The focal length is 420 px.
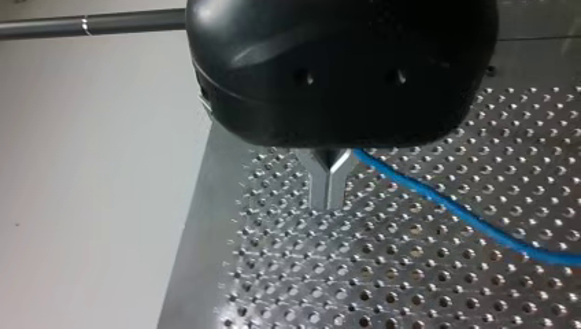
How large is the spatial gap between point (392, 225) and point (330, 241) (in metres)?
0.056

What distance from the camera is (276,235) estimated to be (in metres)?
0.377

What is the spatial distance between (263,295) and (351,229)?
0.309 ft

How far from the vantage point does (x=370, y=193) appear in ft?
1.250

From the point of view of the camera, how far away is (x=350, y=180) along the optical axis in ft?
1.293

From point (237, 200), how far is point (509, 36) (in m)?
0.334

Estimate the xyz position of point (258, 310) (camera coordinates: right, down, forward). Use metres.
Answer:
(-0.030, 0.113, 0.345)

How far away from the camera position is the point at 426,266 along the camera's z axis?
34.0 cm

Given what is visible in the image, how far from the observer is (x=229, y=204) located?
15.80 inches

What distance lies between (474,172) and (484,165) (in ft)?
0.037

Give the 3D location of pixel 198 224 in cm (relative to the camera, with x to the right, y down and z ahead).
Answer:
(-9.2, 4.8, 39.7)

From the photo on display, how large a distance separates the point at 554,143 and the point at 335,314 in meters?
0.247

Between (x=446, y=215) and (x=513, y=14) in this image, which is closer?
(x=446, y=215)

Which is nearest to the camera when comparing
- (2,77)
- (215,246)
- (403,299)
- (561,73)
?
(403,299)

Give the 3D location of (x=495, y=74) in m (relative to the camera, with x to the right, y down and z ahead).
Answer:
(0.204, -0.100, 0.423)

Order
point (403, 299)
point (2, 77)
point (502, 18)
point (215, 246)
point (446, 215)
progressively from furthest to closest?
point (2, 77) > point (502, 18) > point (215, 246) > point (446, 215) > point (403, 299)

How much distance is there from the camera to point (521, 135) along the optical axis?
15.12 inches

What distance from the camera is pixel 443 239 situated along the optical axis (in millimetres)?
348

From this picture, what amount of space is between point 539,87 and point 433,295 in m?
0.235

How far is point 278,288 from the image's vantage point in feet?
1.154

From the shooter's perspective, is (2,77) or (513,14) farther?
(2,77)

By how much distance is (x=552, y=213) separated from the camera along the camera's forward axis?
34.4 cm

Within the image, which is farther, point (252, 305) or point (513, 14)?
point (513, 14)
